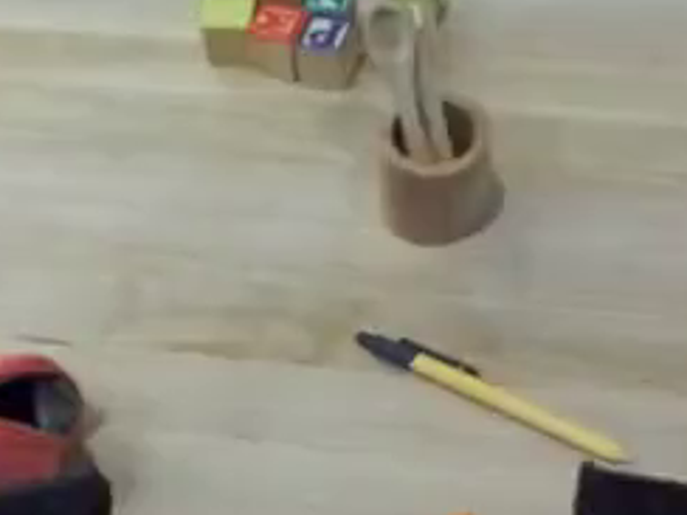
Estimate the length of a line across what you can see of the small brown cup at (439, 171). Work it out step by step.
Real span ≈ 5.5 cm
Opposite edges: (382, 184), (490, 161)
Span in pixels = √((490 − 382)² + (184 − 161)²) = 110 px
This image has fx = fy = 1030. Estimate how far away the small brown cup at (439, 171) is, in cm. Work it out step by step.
Distance = focal length × real span / span in pixels = 1030 × 5.5 / 110 = 51.5 cm
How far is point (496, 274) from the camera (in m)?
0.547
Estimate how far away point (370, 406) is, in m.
0.514
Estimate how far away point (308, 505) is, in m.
0.492
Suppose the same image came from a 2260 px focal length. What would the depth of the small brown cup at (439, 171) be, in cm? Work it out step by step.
Distance = focal length × real span / span in pixels = 2260 × 5.5 / 110 = 113.0 cm
